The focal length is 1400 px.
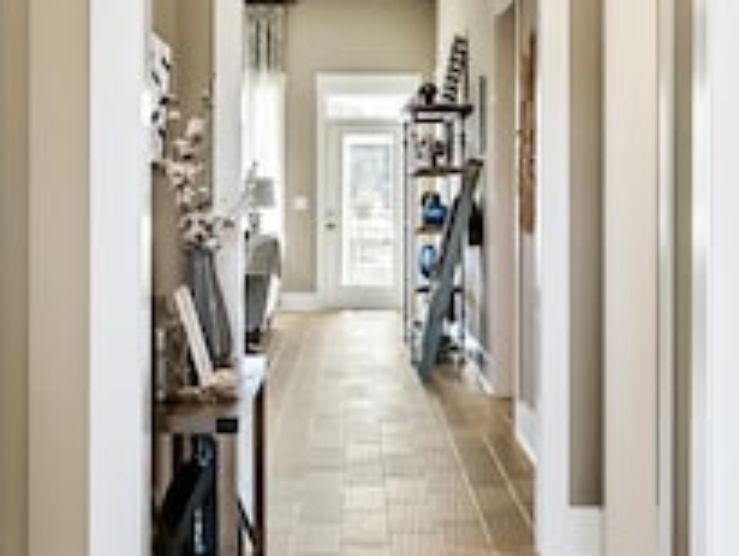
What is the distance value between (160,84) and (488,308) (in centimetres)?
521

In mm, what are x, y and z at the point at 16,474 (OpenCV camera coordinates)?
(-650, 358, 2611)

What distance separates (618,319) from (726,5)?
2.22 meters

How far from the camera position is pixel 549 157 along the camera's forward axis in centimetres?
500

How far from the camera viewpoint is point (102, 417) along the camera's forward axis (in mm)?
2634

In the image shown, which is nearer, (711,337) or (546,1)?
(711,337)

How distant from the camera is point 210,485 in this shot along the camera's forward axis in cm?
348

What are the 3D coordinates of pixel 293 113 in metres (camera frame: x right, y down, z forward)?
(-0.74, -1.60, 13.57)

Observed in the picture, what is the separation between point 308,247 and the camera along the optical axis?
14.2 metres

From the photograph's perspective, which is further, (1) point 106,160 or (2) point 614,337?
(2) point 614,337

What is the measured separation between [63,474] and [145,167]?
0.59m

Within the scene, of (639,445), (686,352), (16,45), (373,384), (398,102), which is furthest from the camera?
(398,102)

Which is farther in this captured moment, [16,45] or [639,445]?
[639,445]

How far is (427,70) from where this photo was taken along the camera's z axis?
1328 cm

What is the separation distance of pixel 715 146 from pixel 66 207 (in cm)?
122

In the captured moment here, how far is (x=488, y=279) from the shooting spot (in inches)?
352

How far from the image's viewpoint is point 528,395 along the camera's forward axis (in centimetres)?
682

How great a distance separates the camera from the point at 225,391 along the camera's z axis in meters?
3.32

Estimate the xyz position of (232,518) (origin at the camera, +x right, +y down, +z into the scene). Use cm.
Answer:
(-31, 54, 327)

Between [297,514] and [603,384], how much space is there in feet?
4.59

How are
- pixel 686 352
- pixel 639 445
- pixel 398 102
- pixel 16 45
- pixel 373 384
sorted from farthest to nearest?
pixel 398 102 > pixel 373 384 > pixel 639 445 > pixel 686 352 > pixel 16 45

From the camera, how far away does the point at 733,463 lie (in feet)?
8.73

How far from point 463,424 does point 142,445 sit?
5088mm
